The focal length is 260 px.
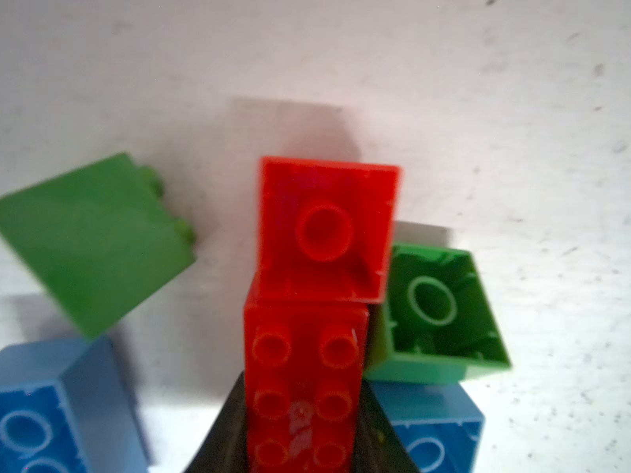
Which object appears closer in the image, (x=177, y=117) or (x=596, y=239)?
(x=177, y=117)

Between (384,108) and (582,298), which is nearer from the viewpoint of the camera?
(384,108)

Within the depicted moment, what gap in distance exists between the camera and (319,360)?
0.07 metres

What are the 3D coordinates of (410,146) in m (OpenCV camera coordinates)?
(0.029, -0.026, 0.083)

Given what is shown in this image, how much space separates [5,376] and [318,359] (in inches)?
3.34

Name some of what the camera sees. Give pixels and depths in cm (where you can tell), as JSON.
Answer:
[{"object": "hollow green brick", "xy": [437, 312], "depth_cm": 8.0}, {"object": "red oblong brick", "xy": [303, 351]}]

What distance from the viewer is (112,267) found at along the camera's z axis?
58 millimetres

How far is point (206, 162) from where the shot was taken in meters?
0.08

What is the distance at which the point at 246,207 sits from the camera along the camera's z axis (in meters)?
0.08

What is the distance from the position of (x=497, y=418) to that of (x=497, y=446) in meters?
0.01

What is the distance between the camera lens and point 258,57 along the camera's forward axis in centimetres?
7.2

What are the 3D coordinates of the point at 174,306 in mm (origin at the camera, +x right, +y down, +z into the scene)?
(-48, 22, 87)

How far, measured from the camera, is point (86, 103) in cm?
6.9

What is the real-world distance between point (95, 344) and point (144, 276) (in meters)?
0.04

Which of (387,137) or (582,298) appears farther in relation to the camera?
(582,298)

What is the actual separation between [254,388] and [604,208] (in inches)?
4.91

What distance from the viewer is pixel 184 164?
76 millimetres

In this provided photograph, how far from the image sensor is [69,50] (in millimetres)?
65
